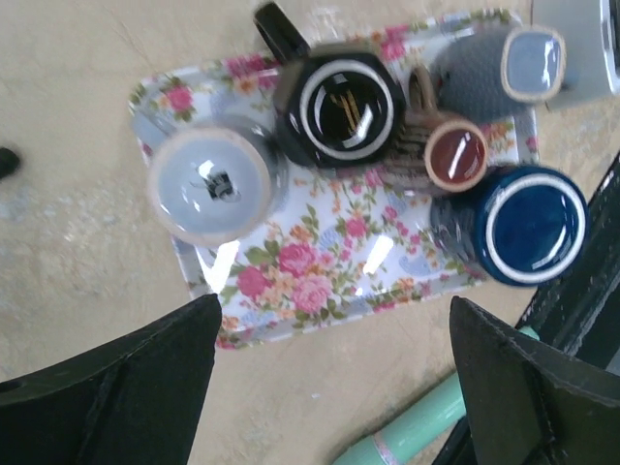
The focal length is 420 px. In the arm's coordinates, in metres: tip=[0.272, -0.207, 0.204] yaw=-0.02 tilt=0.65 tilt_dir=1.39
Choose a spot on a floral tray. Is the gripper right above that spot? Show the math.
Floral tray: at (340, 259)
Where the gripper would land: (315, 219)
Gap right in the image ≈ 0.020 m
Gap up in the image ≈ -0.034 m
Image right, in the arm's axes = (cos(yaw), sin(yaw)) = (cos(-0.02), sin(-0.02)) = (1.000, -0.020)
Image up, in the arm's axes = (-sin(yaw), cos(yaw)) = (0.020, 1.000)
Move = gap right × image right + gap up × image up = 0.020 × (1.000, -0.020) + (-0.034) × (0.020, 1.000) = (0.019, -0.034) m
Goal = tip + move = (0.272, -0.207) + (0.019, -0.034) = (0.291, -0.241) m
Length of the move = √(0.019² + (-0.034)²) = 0.039 m
Lined up (within 0.02 m)? 0.039 ≥ 0.02, so no
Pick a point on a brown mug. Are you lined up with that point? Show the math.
Brown mug: at (434, 162)
Where the gripper would land: (315, 219)
Gap right in the image ≈ 0.068 m
Gap up in the image ≈ 0.047 m
Image right, in the arm's axes = (cos(yaw), sin(yaw)) = (cos(-0.02), sin(-0.02)) = (1.000, -0.020)
Image up, in the arm's axes = (-sin(yaw), cos(yaw)) = (0.020, 1.000)
Move = gap right × image right + gap up × image up = 0.068 × (1.000, -0.020) + 0.047 × (0.020, 1.000) = (0.069, 0.046) m
Goal = tip + move = (0.272, -0.207) + (0.069, 0.046) = (0.341, -0.161) m
Length of the move = √(0.069² + 0.046²) = 0.083 m
Lined up (within 0.02 m)? 0.083 ≥ 0.02, so no
